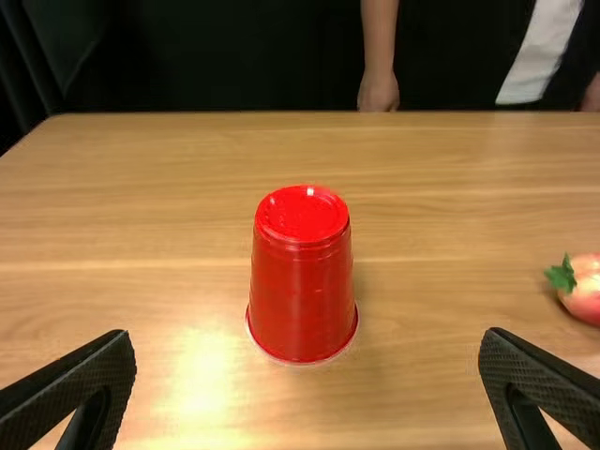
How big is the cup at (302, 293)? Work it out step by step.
Physical span ≈ 13.3 cm
Endpoints: (302, 186), (302, 362)
Apparent span = 362 − 186 = 176 px
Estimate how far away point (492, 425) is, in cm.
24.8
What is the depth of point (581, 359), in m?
0.286
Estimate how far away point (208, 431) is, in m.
0.243
